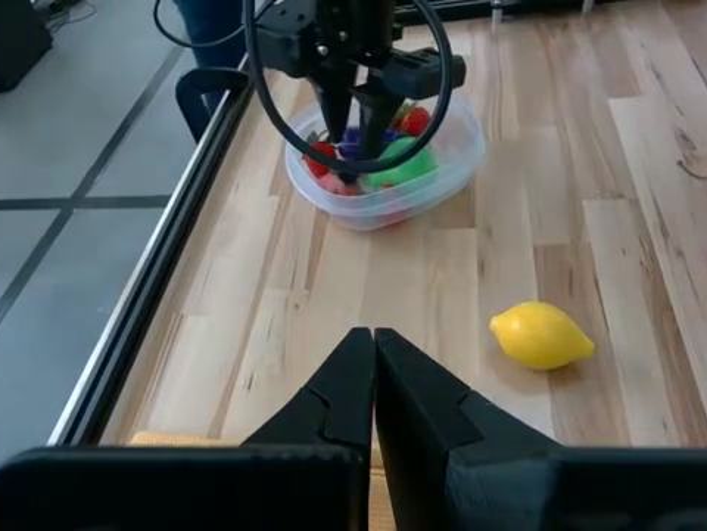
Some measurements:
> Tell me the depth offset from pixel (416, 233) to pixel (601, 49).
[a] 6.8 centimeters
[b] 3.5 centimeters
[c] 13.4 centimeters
[c] 13.4 centimeters
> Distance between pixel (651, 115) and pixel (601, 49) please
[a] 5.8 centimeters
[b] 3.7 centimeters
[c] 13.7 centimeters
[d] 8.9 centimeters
[c] 13.7 centimeters
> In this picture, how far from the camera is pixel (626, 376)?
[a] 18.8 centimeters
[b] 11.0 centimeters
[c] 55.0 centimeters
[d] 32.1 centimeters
[d] 32.1 centimeters
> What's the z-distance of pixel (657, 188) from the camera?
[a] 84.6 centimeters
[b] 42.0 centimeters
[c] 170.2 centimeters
[b] 42.0 centimeters
